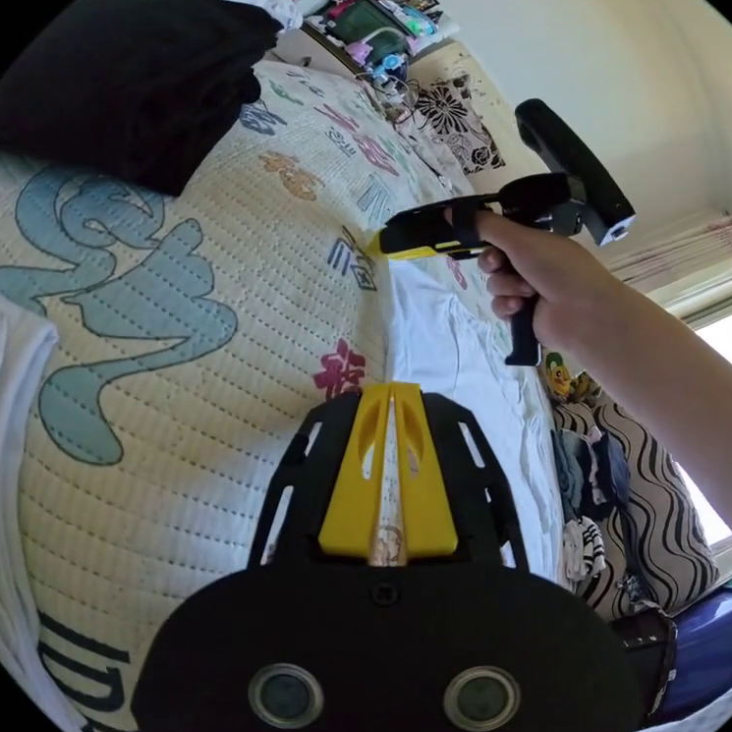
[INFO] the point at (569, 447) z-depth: 75.6 centimeters
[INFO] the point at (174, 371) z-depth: 10.1 centimeters
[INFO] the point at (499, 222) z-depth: 14.9 centimeters
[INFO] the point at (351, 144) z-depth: 33.9 centimeters
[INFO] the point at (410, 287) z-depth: 28.8 centimeters
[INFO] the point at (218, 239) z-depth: 13.5 centimeters
